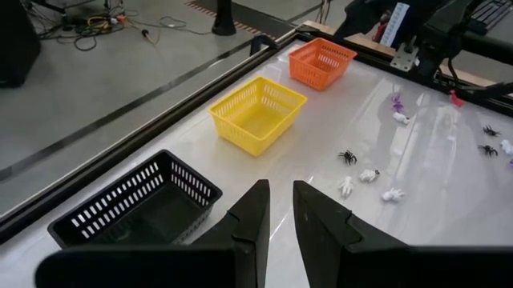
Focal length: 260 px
forward gripper travel left to the yellow basket at column 255, row 113: 414 mm
forward gripper travel left to the black spider at column 348, row 155: 334 mm
forward gripper travel left to the black basket at column 152, row 207: 207 mm
side shift to align with the black spider at column 348, row 155: right 148 mm
fingertip-to-yellow basket at column 255, row 113 lateral offset: left 19 mm
Vertical direction from the tool axis to the black basket at column 152, row 207 in wrist view: down
the black basket at column 152, row 207 lateral position vs fingertips: left 156 mm
